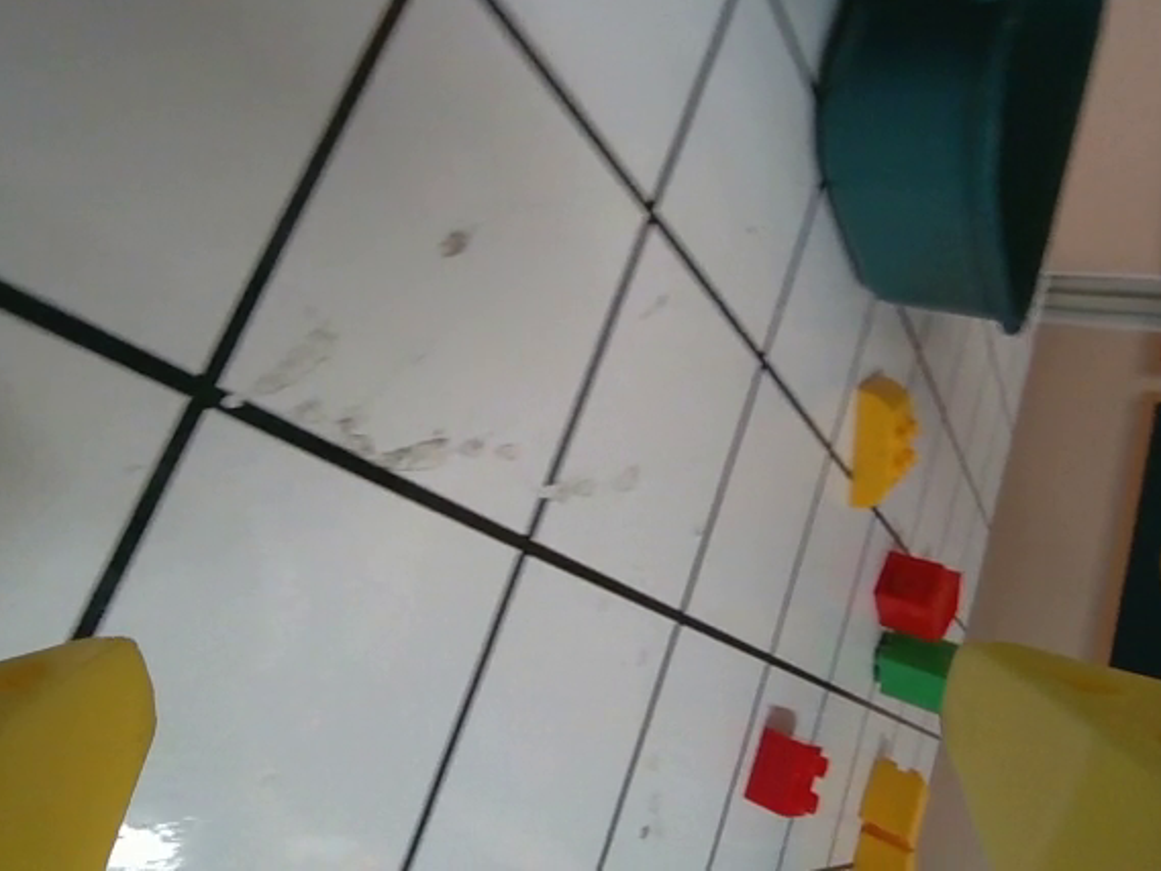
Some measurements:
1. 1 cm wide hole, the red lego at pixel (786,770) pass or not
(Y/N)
N.
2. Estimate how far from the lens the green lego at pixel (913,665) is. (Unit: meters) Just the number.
0.481
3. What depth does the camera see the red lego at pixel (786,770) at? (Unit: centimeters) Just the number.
35.2
